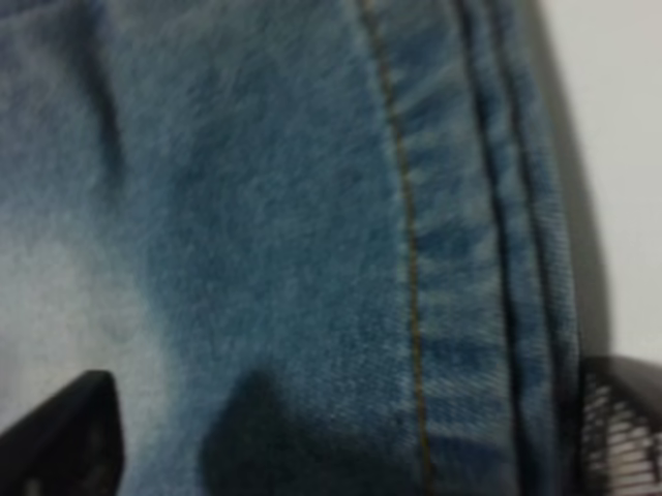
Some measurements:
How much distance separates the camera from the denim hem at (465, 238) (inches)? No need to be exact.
It's about 4 in away.
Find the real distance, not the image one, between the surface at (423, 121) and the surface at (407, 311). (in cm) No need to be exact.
Somewhere around 4 cm.
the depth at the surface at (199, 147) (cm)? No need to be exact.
About 14 cm.
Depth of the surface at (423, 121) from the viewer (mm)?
Around 118 mm.
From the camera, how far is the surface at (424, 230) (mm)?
Roughly 116 mm.
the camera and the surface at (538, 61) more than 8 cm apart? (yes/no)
Yes
